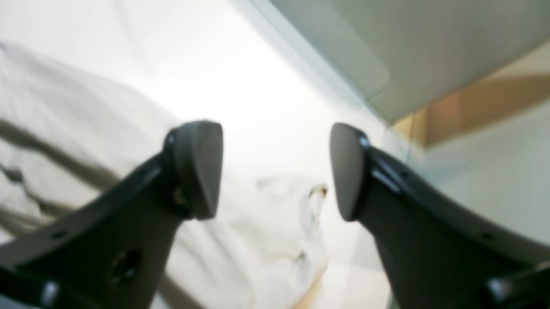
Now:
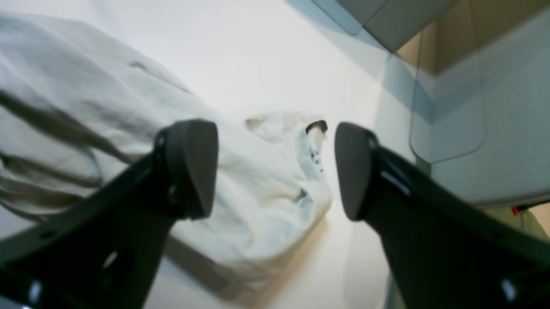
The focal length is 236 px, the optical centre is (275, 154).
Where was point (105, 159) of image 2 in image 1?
hidden
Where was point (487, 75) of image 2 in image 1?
[470, 157]
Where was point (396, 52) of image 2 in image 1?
[392, 128]
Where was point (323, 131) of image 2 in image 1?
[324, 195]
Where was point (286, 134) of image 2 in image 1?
[291, 193]
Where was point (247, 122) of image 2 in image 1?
[258, 182]
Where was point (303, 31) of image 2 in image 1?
[313, 102]
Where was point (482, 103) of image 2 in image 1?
[466, 183]
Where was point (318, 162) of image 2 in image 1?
[317, 224]
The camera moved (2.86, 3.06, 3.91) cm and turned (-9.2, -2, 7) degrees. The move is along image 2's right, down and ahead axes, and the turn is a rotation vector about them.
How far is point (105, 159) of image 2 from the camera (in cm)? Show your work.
Match in image 1: hidden, so can't triangulate
Depth ≈ 24.2 cm
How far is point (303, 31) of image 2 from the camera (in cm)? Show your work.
Match in image 1: (313, 102)
Lens distortion: small
Without the rotation = (313, 102) rotated by (9.2, 2, -7) degrees = (314, 55)
Parallax in y = 55 − 31 = 24 px
Pixels from centre = 55 − 154 = -99 px
Depth = (focal length × move down − pixels from centre × move ahead) ÷ parallax = (236 × 3.06 − (-99) × 3.91) ÷ 24 = (722.16 − (-387.09)) ÷ 24 = 1109.25 ÷ 24 = 46.2 cm
